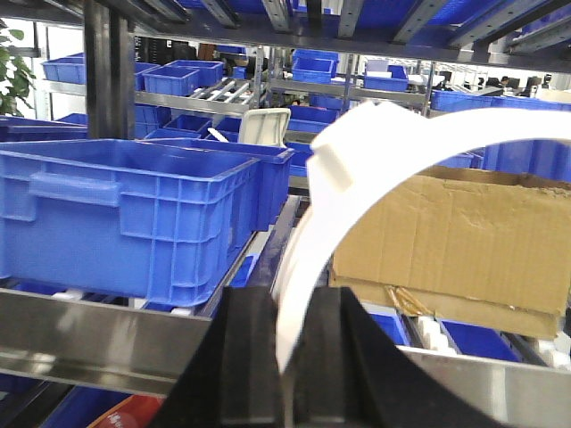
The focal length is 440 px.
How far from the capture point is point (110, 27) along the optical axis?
3.580 ft

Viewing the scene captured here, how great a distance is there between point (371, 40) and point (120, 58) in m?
0.651

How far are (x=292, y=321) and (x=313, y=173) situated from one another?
0.042 m

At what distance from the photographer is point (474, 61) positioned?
116.9cm

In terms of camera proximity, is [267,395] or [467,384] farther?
[467,384]

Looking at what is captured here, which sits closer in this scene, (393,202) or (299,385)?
(299,385)

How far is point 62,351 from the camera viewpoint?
0.556 meters

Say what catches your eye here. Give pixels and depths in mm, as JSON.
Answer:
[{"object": "blue crate", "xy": [135, 214], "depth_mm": 518}, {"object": "PVC pipe", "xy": [357, 143], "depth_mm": 115}, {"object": "cardboard box", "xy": [456, 236], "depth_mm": 556}]

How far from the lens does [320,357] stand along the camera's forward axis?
0.085 m

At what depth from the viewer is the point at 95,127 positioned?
3.816ft

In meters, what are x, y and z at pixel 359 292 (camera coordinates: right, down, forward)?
(0.099, 0.126, 0.593)

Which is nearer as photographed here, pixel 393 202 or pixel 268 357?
pixel 268 357

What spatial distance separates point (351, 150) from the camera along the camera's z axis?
114 mm

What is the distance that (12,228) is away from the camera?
53.7cm

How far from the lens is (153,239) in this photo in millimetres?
519

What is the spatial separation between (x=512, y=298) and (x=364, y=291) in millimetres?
180

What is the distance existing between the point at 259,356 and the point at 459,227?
1.710ft

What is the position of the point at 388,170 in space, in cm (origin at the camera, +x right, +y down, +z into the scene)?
(2.3, -0.6, 9.8)
